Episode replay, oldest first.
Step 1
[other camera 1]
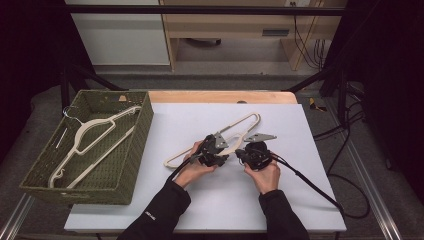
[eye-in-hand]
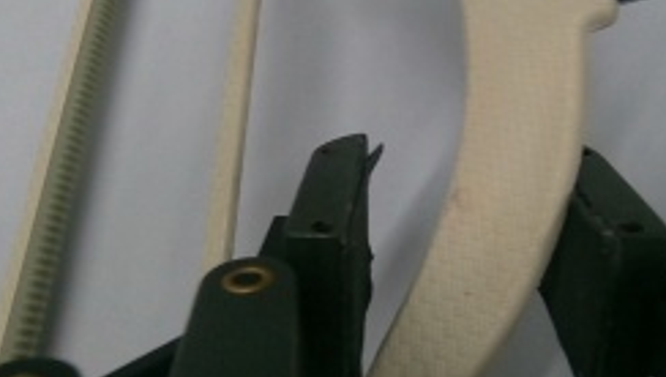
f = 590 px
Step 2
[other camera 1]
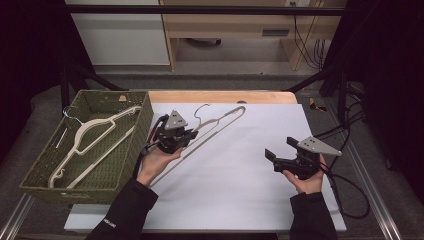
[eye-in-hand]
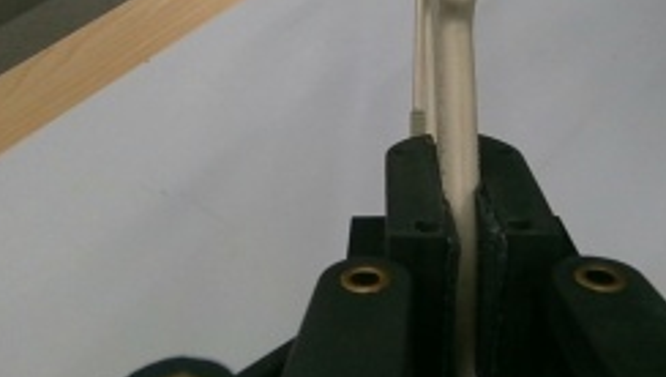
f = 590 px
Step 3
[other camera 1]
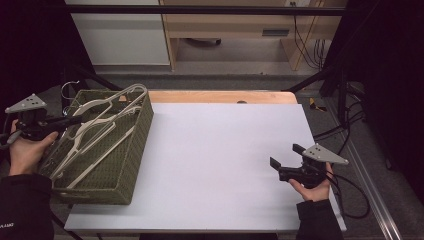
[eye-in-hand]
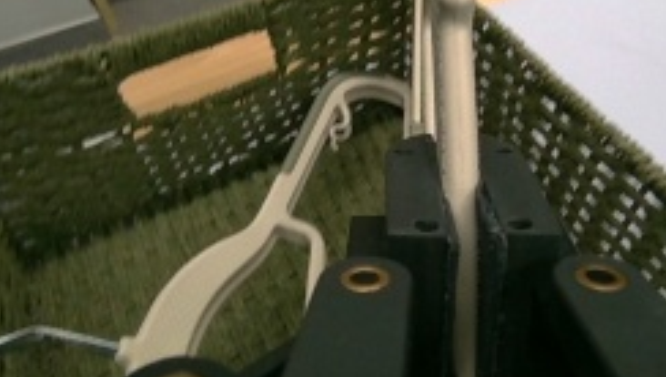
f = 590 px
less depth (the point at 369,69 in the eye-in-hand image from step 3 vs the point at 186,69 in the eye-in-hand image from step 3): point at 369,69 in the eye-in-hand image from step 3
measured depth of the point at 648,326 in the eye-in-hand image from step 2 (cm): 6.0
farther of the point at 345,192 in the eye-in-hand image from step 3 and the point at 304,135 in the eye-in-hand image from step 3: point at 345,192 in the eye-in-hand image from step 3
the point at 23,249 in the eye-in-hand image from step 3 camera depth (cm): 34.3
